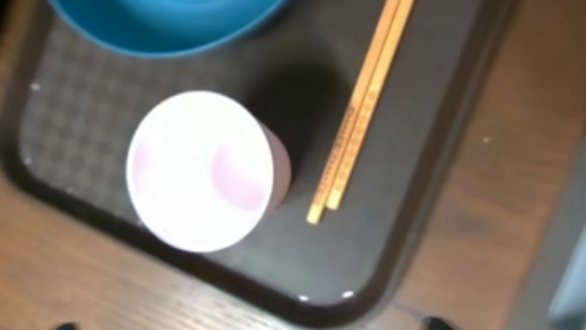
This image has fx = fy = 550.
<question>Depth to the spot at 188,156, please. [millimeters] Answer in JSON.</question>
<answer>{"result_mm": 266}</answer>
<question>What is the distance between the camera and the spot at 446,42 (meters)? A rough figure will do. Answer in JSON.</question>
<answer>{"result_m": 0.32}</answer>
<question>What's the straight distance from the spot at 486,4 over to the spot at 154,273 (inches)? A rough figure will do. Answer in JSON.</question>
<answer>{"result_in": 10}</answer>
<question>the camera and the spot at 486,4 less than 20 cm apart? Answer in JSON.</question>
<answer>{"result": false}</answer>
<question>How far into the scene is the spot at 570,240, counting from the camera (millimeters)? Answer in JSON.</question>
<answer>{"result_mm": 267}</answer>
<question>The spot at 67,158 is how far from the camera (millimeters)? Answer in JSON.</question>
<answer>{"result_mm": 376}</answer>
